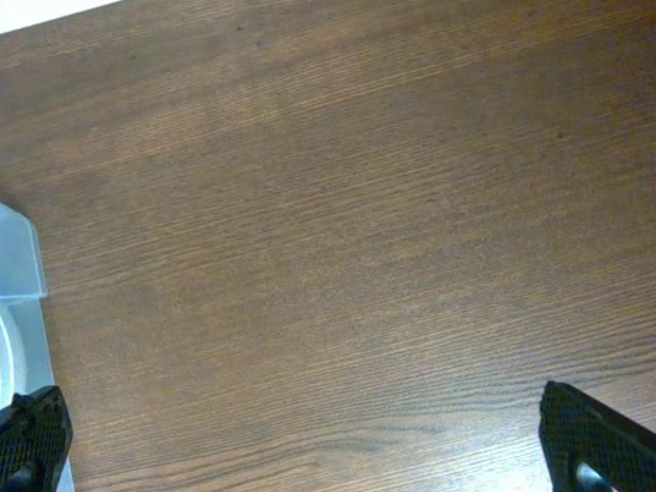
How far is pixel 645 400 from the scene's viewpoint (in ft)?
1.204

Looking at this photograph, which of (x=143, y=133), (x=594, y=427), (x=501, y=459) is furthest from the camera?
(x=143, y=133)

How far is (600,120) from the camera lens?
39.9 cm

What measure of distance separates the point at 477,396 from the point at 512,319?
64mm

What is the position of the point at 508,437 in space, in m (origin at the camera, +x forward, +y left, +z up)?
(0.359, -0.134, -0.143)

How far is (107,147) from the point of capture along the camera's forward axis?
0.382 m

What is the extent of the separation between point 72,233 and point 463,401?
13.30 inches

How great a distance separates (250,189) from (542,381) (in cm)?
27.1

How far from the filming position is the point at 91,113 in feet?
1.268

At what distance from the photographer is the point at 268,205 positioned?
0.379 metres

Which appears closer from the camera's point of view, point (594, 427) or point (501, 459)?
point (594, 427)

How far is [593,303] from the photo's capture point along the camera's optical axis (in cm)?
37.6

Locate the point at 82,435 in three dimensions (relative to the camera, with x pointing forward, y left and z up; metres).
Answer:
(0.348, 0.189, -0.146)

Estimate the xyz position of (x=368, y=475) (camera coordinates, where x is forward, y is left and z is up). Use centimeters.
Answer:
(35.2, -2.9, -17.0)

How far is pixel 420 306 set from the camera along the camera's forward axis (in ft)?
1.218

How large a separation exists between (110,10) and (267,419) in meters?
0.377

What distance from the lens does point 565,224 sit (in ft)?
1.263

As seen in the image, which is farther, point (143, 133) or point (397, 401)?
point (143, 133)

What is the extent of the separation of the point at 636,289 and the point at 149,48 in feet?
1.466

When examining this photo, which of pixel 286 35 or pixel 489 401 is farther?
pixel 286 35

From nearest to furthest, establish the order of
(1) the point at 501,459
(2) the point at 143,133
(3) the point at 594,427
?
(3) the point at 594,427, (1) the point at 501,459, (2) the point at 143,133

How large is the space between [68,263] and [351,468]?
275mm

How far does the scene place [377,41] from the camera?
404 mm
